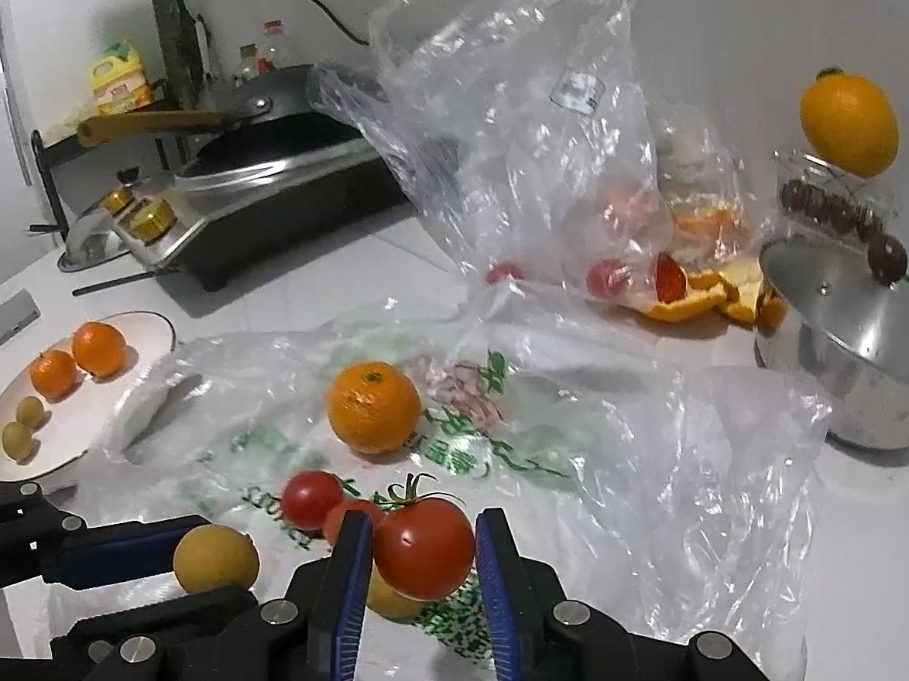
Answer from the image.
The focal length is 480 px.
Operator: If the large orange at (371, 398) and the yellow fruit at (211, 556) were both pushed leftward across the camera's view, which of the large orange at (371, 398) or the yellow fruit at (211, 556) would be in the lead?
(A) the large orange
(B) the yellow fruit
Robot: B
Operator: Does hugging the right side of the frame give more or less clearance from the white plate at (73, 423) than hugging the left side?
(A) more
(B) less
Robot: A
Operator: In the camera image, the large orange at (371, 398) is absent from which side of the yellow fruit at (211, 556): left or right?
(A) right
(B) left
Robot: B
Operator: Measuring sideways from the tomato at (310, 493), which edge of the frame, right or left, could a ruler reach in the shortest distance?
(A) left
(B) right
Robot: A
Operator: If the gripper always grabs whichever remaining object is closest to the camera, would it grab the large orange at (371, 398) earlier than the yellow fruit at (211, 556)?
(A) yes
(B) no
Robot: B
